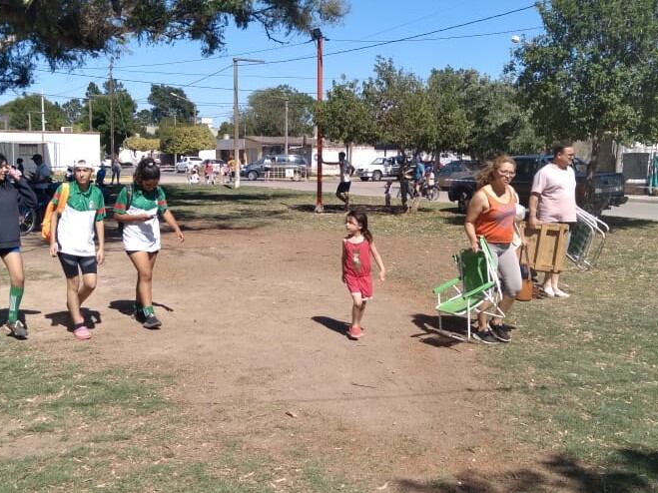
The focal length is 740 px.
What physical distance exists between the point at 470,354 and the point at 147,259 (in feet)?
10.5

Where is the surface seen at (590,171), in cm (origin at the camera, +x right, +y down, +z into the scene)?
(620, -179, 1745)

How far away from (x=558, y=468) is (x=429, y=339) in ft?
9.19

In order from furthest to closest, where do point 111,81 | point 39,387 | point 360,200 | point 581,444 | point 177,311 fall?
point 111,81
point 360,200
point 177,311
point 39,387
point 581,444

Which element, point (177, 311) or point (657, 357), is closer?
point (657, 357)

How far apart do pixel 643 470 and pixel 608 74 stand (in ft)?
41.6

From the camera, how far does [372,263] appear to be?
1171 centimetres

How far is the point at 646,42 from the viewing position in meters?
15.0

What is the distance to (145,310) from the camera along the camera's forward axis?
7213mm

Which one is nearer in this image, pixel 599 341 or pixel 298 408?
pixel 298 408

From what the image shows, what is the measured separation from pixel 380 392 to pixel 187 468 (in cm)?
181

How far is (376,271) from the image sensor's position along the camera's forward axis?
10948 mm

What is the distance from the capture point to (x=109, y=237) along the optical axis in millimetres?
15198

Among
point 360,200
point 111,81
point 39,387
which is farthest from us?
point 111,81

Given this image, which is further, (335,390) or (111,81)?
(111,81)

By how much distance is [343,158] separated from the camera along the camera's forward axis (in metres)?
21.1

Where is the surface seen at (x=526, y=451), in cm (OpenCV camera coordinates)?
(122, 127, 455)

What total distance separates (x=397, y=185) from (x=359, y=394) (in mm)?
35434

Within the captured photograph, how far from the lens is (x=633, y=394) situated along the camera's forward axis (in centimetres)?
558

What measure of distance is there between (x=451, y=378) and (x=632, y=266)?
22.7ft

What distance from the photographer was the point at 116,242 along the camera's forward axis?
1428cm

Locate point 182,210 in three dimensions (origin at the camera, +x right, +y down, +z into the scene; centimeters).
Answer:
(-445, -111, 2241)

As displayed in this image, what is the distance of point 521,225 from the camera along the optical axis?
8764 millimetres
